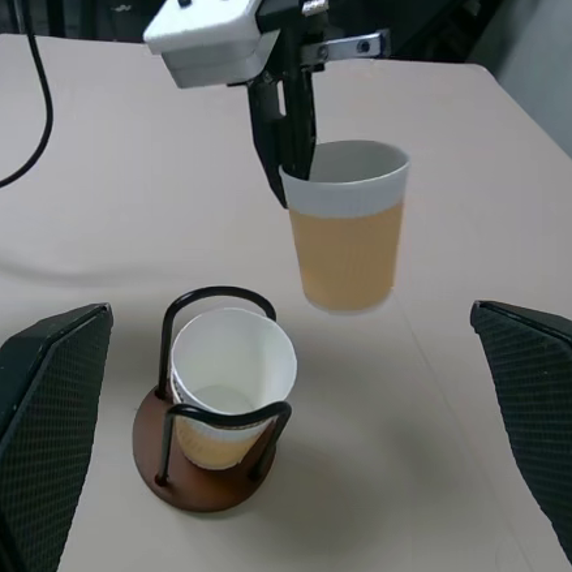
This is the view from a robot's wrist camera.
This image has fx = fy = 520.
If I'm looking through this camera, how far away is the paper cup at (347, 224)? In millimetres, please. Depth: 273 mm.
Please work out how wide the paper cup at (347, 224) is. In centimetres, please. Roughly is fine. About 6 cm, judging by the image.
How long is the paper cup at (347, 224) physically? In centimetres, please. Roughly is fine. That's around 10 cm.
